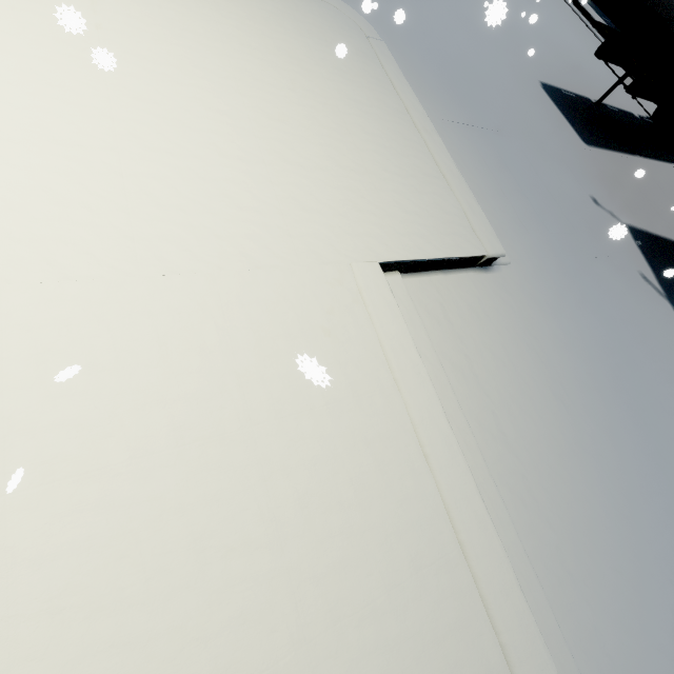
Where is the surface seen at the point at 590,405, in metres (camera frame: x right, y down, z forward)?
(3.09, 0.84, 4.12)

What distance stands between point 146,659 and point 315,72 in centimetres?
582

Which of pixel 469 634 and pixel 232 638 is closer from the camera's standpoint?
pixel 232 638

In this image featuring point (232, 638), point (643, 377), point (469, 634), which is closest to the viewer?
point (232, 638)

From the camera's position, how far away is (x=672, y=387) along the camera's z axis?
5035 millimetres

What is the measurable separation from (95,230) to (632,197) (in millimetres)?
10553

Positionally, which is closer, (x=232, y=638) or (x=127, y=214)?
(x=232, y=638)

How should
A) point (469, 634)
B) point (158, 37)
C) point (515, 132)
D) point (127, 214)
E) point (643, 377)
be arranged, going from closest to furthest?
point (469, 634)
point (127, 214)
point (158, 37)
point (643, 377)
point (515, 132)

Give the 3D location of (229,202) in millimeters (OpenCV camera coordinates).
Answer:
(-960, -1194, 2996)

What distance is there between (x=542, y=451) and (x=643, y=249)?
6.07 metres

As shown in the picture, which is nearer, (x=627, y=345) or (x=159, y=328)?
(x=159, y=328)

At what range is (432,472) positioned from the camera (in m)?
2.63

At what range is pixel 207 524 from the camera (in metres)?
1.96

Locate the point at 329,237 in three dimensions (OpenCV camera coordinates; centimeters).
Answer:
(-8, -96, 327)

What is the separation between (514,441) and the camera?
3.43 meters

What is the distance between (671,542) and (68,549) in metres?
5.48

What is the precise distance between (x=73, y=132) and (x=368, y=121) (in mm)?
3258

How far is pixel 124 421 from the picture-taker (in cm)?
201

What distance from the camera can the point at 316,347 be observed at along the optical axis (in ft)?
8.92

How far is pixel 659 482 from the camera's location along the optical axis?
400 centimetres

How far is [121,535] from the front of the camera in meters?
1.80

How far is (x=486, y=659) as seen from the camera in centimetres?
222

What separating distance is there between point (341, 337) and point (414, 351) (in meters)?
0.69
